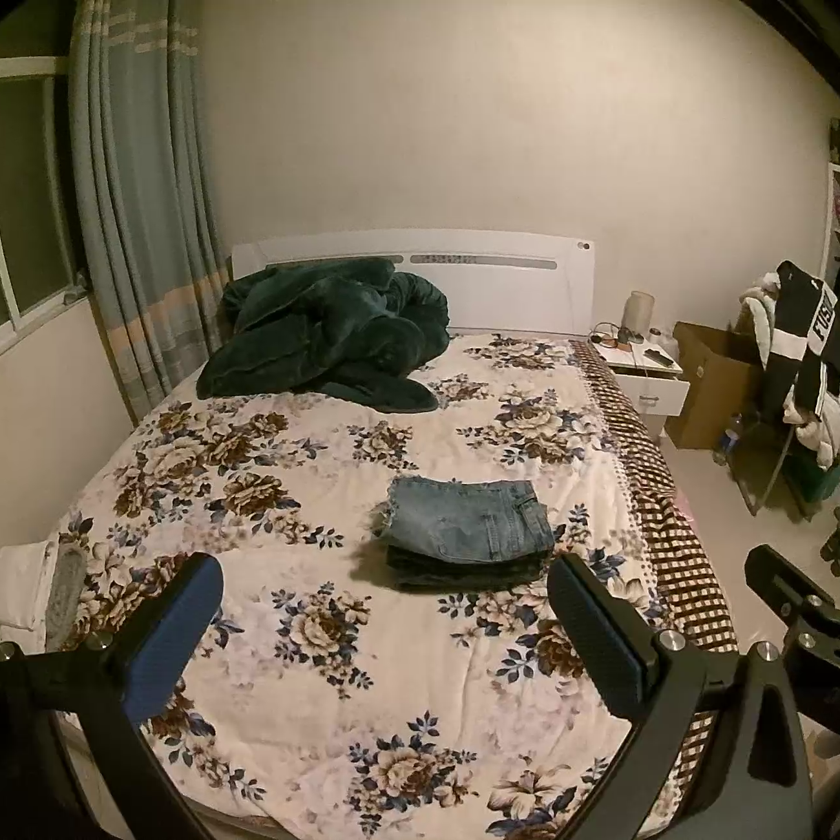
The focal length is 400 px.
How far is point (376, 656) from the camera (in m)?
0.673
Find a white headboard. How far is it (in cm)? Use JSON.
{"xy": [506, 281], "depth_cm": 182.6}
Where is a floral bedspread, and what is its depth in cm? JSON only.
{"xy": [338, 704], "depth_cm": 59.6}
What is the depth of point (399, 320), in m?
1.406
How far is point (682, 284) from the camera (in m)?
1.639
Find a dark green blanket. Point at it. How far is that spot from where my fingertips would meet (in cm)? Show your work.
Where the fingertips would meet: at (381, 540), depth ≈ 13.1 cm
Dark green blanket: at (341, 327), depth ≈ 131.9 cm
Forward = object depth − fingertip depth = 131.9 − 13.1 = 118.8 cm
Right of the fingertips ≈ -13.8 cm
Down from the fingertips ≈ -40.8 cm
Distance = √(forward² + right² + down²) = √(118.8² + (-13.8)² + (-40.8)²) = 126.4 cm
